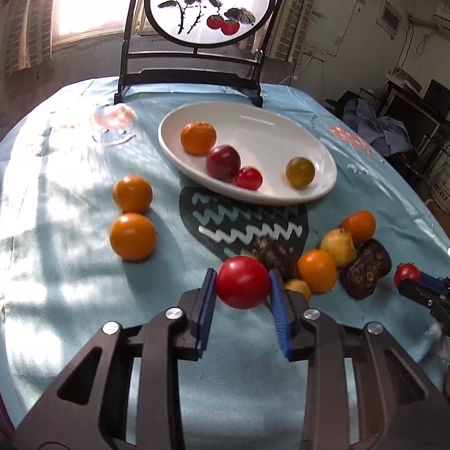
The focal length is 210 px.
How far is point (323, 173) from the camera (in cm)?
28.7
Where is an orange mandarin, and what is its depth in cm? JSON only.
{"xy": [198, 137], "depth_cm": 24.3}
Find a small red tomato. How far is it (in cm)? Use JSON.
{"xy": [248, 178], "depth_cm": 22.1}
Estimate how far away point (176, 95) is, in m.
0.41
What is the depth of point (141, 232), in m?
0.15
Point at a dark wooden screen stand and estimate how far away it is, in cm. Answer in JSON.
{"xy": [190, 73], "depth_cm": 42.4}
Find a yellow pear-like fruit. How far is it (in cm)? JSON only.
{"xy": [338, 246], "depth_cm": 18.8}
